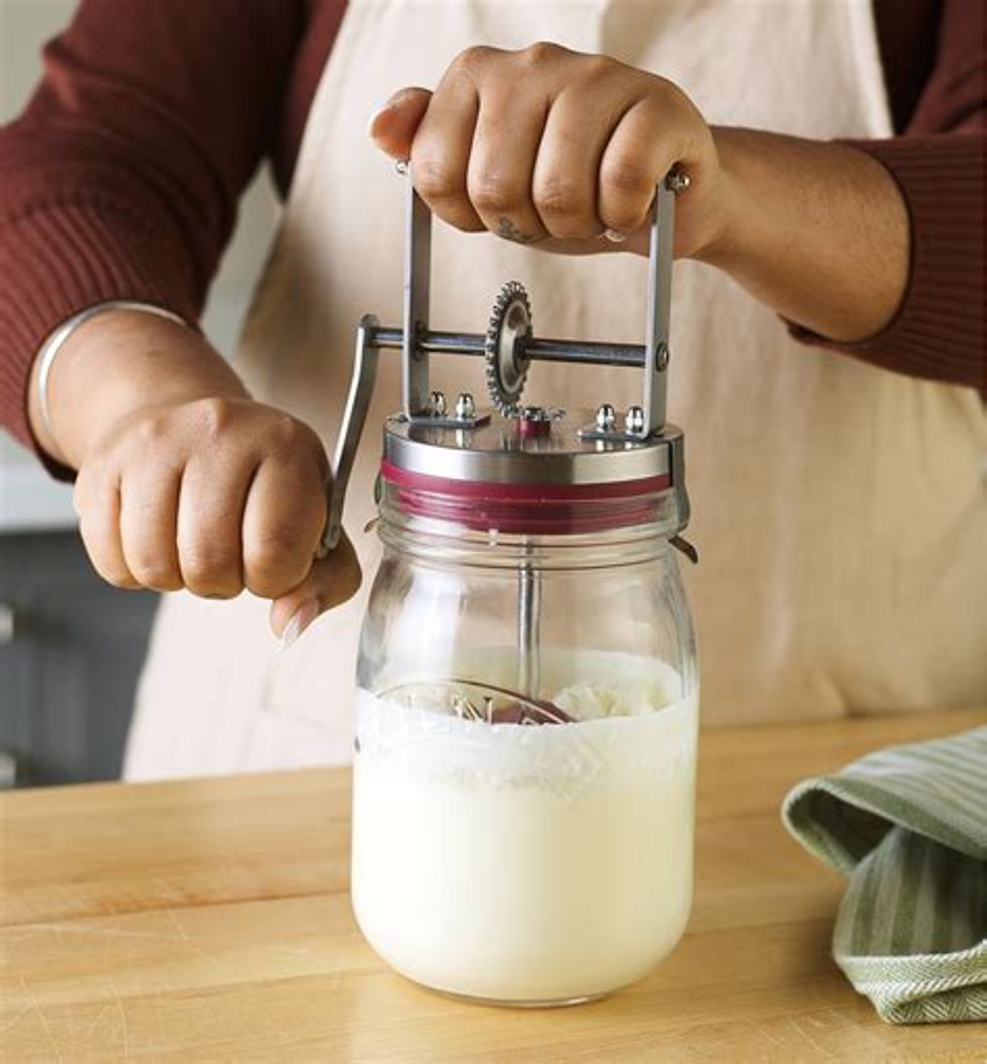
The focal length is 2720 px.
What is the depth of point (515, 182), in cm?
77.3
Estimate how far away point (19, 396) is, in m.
1.04
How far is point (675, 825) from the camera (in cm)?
84.5
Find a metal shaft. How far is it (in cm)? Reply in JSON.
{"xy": [532, 348], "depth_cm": 82.6}
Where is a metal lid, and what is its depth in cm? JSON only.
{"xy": [532, 454], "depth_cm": 79.0}
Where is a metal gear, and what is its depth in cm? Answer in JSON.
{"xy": [507, 348], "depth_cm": 81.5}
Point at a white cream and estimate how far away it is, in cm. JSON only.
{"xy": [527, 838], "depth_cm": 81.4}
